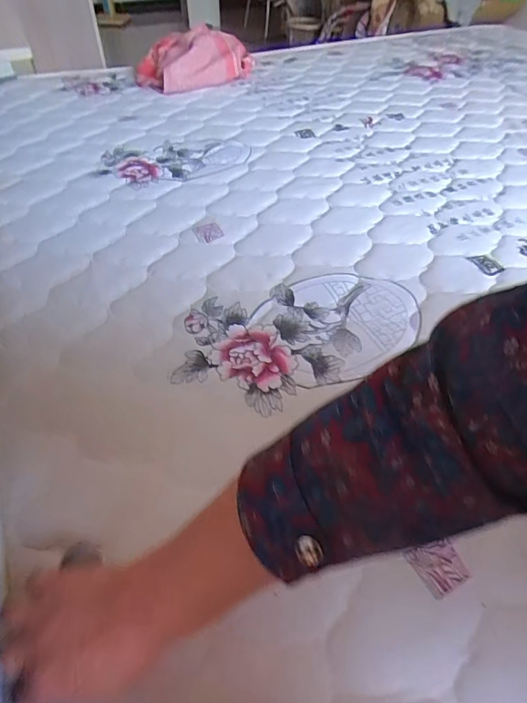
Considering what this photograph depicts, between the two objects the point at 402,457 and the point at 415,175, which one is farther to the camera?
the point at 415,175

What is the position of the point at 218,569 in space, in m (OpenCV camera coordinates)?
(-0.027, 0.132, 0.270)

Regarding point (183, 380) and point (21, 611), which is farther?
point (183, 380)

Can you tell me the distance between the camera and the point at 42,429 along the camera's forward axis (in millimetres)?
497

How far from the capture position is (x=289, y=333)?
0.61 meters

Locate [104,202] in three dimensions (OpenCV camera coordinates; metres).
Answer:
(-0.312, -0.291, 0.872)

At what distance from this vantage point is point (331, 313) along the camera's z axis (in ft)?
2.11

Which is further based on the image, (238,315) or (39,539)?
(238,315)

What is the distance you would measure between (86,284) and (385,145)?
80.2cm

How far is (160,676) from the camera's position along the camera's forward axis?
0.34 meters

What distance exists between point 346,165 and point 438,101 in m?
0.64

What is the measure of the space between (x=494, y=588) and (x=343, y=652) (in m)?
0.15

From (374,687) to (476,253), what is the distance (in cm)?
65.1

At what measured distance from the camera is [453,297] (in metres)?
0.68

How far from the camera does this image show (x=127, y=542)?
423 millimetres

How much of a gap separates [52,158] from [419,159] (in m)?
0.82

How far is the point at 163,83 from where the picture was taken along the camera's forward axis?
1.26 meters

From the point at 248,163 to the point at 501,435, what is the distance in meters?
0.91

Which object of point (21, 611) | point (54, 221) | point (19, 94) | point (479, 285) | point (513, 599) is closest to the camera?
point (21, 611)

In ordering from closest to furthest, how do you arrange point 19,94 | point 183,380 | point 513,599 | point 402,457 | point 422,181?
point 402,457 → point 513,599 → point 183,380 → point 422,181 → point 19,94

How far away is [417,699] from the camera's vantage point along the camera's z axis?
13.53 inches

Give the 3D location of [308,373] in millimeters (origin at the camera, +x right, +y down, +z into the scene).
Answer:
(57, 28, 563)

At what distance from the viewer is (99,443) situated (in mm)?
486
